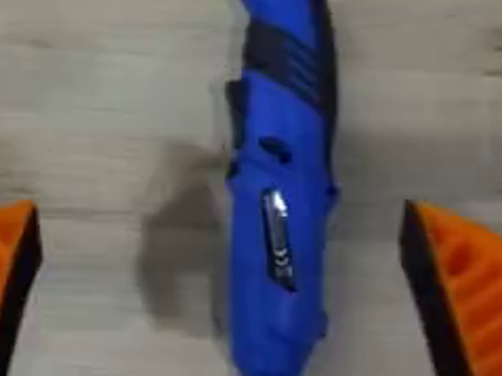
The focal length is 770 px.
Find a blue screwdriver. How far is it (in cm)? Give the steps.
Location: (284, 89)
Opposite edges: (234, 200), (335, 200)
Span in pixels = 335 - 234 = 101 px
True span ~ 5.0 cm
Distance = focal length * true span / span in pixels = 770 * 5.0 / 101 = 38.1 cm
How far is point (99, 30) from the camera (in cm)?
41.1
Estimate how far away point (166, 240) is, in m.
0.409
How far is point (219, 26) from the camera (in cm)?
41.1
